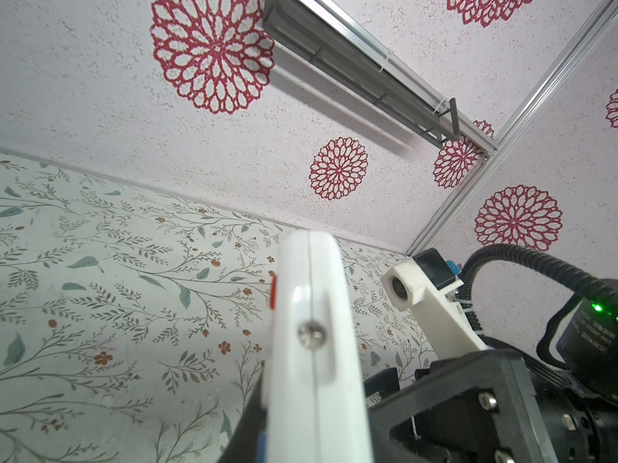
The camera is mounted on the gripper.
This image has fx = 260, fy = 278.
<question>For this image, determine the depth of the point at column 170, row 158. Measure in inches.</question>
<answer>21.3</answer>
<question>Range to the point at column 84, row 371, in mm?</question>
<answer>253</answer>
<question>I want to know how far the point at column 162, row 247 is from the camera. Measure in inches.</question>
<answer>16.5</answer>
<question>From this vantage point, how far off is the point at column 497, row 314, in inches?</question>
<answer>29.2</answer>
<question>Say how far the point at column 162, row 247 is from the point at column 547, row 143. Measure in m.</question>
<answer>0.969</answer>
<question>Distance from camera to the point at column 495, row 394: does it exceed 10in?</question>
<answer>no</answer>
